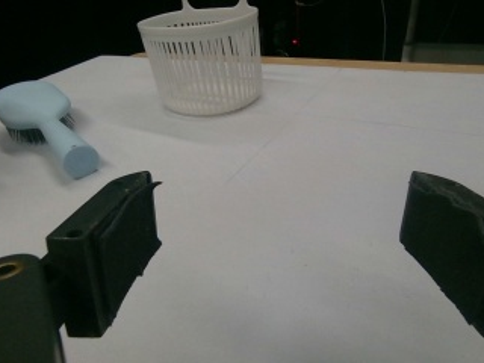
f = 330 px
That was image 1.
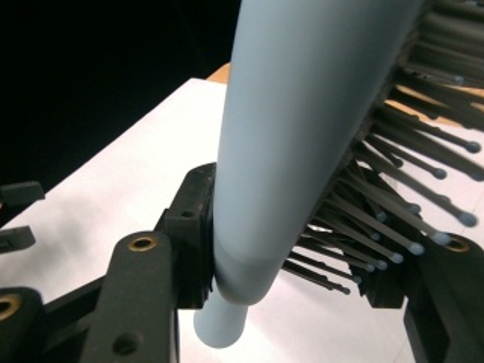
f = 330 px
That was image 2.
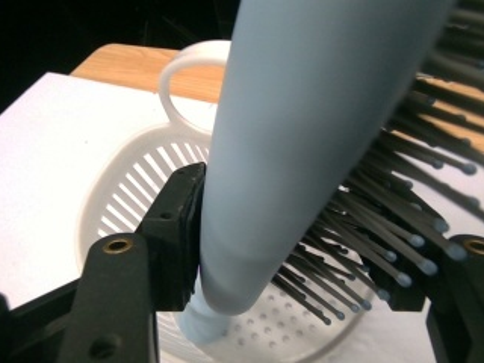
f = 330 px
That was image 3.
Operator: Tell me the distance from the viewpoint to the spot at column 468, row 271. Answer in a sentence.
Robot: Relative to the camera, the spot at column 468, row 271 sits at a depth of 2.4 inches.
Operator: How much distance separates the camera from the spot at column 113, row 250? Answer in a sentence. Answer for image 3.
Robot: In camera coordinates, the spot at column 113, row 250 has a depth of 2.8 inches.
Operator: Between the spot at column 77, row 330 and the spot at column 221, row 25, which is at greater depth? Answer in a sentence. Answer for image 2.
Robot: Checking the spot at column 77, row 330 against the spot at column 221, row 25, the farther from the camera turns out to be the spot at column 221, row 25.
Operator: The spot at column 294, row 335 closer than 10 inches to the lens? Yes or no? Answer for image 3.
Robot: Yes.
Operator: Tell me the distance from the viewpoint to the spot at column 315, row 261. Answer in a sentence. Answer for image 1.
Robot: The camera is separated from the spot at column 315, row 261 by 7.2 inches.
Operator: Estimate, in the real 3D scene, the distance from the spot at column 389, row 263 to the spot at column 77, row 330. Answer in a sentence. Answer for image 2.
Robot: The distance from the spot at column 389, row 263 to the spot at column 77, row 330 is 2.7 inches.
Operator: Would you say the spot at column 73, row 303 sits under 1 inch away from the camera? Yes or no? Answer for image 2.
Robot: No.
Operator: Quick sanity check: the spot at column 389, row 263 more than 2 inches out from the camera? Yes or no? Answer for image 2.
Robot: Yes.
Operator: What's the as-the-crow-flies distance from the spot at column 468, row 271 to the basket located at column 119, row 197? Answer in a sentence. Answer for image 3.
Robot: A string stretched from the spot at column 468, row 271 to the basket located at column 119, row 197 would measure 6.4 inches.
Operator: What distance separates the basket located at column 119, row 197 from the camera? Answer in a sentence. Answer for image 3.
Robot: The estimated depth of the basket located at column 119, row 197 from the camera is 7.1 inches.
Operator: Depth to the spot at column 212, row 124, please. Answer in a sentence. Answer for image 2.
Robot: The camera depth at the spot at column 212, row 124 is 19.7 inches.
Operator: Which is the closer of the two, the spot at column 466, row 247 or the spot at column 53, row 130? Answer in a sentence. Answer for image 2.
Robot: Of the spot at column 466, row 247 and the spot at column 53, row 130, the camera is closer to the spot at column 466, row 247.
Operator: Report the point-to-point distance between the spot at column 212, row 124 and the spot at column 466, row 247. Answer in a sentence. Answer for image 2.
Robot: The spot at column 466, row 247 lies at a distance from the spot at column 212, row 124 of about 17.9 inches.
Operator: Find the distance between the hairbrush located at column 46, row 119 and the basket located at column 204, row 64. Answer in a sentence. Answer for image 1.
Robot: The straight-line distance between the hairbrush located at column 46, row 119 and the basket located at column 204, row 64 is 6.7 inches.
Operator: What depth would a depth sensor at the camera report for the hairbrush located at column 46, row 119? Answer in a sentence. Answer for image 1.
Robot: The hairbrush located at column 46, row 119 lies at roughly 13.3 inches from the camera.
